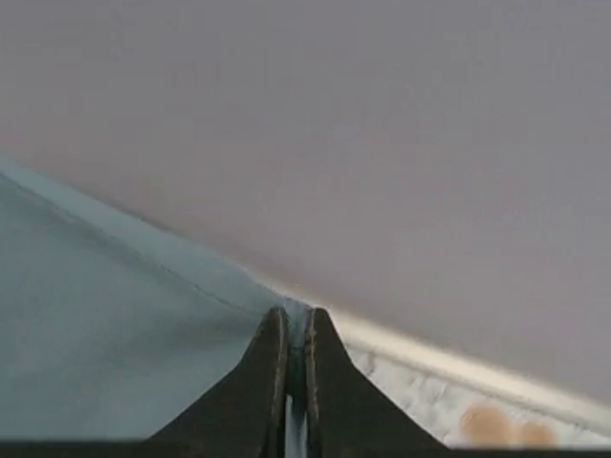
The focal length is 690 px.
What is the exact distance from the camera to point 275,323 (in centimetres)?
13.2

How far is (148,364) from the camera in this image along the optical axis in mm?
218

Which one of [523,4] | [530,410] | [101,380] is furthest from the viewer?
[530,410]

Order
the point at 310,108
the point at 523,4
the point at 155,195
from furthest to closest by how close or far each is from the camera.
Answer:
the point at 155,195
the point at 310,108
the point at 523,4

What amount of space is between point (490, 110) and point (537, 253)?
12.8cm

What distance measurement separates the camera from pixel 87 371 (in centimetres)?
21.9

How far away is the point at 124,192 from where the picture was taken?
24.31 inches

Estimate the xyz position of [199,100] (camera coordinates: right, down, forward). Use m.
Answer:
(-0.074, -0.090, 0.477)

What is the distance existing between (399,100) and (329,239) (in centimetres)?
16.9

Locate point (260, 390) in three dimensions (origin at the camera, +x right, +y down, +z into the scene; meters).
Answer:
(-0.006, 0.023, 0.097)

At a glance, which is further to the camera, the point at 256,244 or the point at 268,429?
the point at 256,244

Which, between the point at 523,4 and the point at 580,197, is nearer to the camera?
the point at 523,4

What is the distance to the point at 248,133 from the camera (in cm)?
48.6

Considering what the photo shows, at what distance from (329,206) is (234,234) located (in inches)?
4.74

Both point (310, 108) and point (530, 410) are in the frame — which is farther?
point (530, 410)

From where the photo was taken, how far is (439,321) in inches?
22.95

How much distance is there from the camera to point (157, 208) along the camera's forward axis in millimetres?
618

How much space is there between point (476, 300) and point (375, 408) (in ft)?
1.536

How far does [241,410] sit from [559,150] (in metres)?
0.347

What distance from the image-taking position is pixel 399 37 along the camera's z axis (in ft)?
1.222

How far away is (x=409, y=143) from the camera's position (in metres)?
0.434

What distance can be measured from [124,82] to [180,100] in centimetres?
4.4

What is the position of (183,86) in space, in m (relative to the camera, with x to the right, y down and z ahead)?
(-0.084, -0.098, 0.472)
